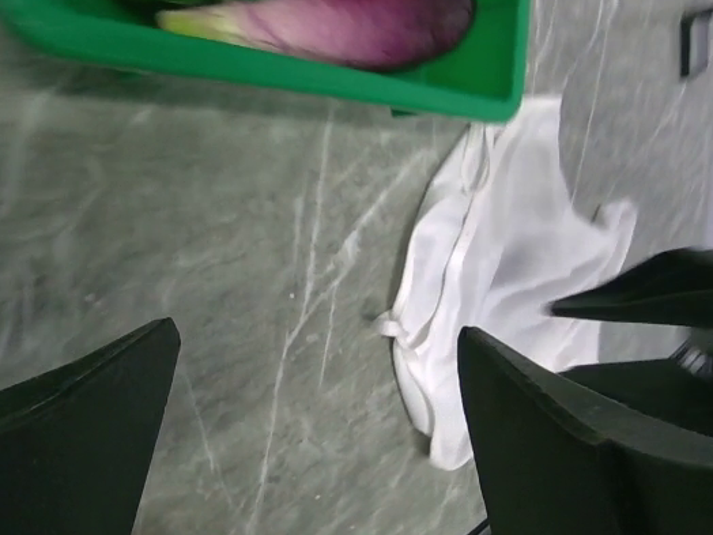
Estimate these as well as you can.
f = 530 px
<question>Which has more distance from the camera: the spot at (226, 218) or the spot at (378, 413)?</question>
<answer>The spot at (378, 413)</answer>
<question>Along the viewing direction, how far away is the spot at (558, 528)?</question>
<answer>81 millimetres</answer>
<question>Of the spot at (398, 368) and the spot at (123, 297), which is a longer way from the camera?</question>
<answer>The spot at (398, 368)</answer>
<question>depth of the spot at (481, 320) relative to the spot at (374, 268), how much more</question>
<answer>80 millimetres</answer>
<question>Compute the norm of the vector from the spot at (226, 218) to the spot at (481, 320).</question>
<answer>225 millimetres</answer>
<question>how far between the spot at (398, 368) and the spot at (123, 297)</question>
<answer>184 millimetres</answer>
